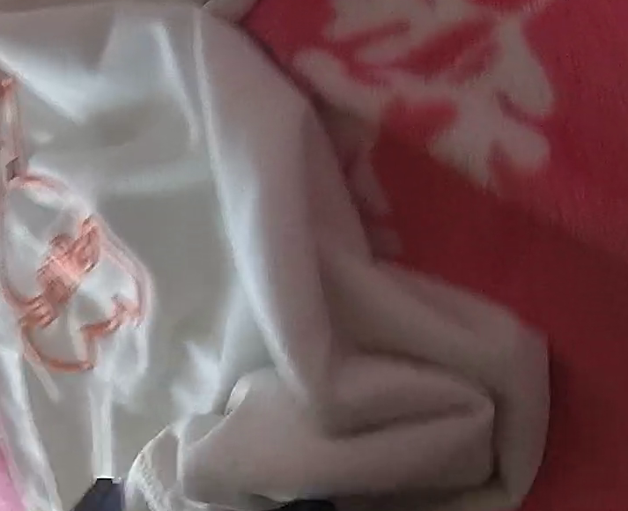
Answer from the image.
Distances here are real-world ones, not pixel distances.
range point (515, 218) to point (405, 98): 3.7 cm
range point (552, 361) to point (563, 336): 0.6 cm
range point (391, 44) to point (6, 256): 21.2 cm
